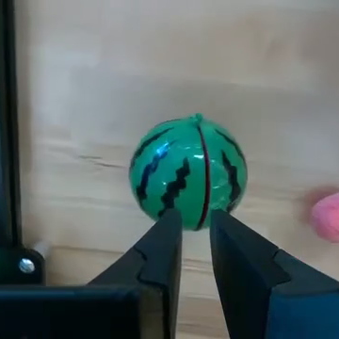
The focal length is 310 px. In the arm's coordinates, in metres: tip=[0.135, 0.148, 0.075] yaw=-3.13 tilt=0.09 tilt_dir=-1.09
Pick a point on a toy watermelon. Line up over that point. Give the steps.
Toy watermelon: at (189, 183)
Spot straight below the gripper: (198, 194)
Offset right in the picture ≈ -0.003 m
Offset up in the picture ≈ 0.005 m
Picture right, in the arm's axes = (cos(yaw), sin(yaw)) = (cos(-3.13), sin(-3.13)) = (-1.000, -0.012)
Picture up, in the arm's axes = (-sin(yaw), cos(yaw)) = (0.012, -1.000)
Move = offset right · picture right + offset up · picture up = -0.003 · (-1.000, -0.012) + 0.005 · (0.012, -1.000) = (0.003, -0.005) m
Goal = tip + move = (0.135, 0.148) + (0.003, -0.005) = (0.138, 0.143) m
Distance to move = √(0.003² + (-0.005)²) = 0.006 m
Lined up to begin with (within 0.02 m)? 0.006 < 0.02, so yes
